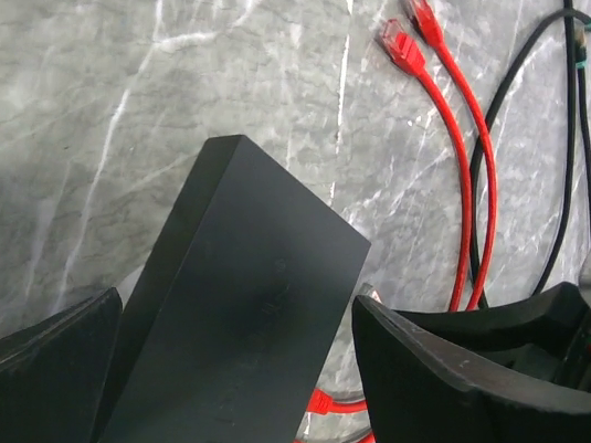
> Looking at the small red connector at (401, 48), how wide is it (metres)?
Maybe 0.016 m.
